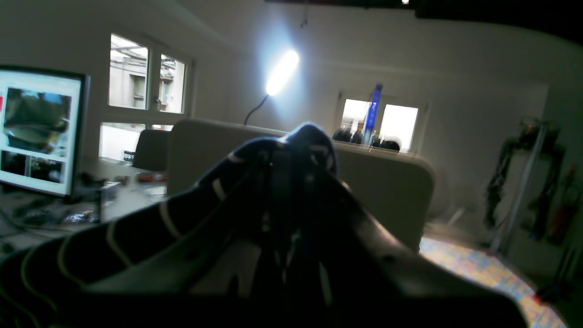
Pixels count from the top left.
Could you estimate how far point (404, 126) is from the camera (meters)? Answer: 2.76 meters
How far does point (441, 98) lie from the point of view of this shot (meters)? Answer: 2.62 meters
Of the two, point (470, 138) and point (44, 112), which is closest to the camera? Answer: Point (44, 112)
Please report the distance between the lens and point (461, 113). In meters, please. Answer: 2.59 meters
